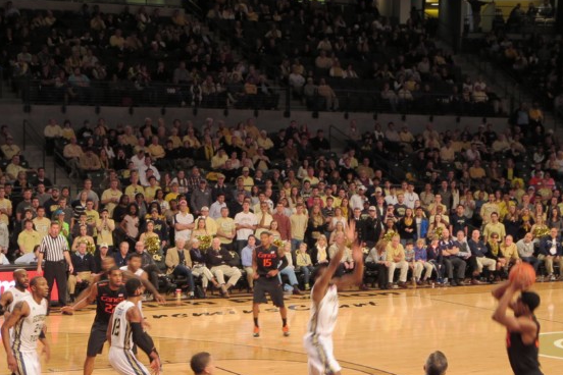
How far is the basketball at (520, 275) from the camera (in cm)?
802.3
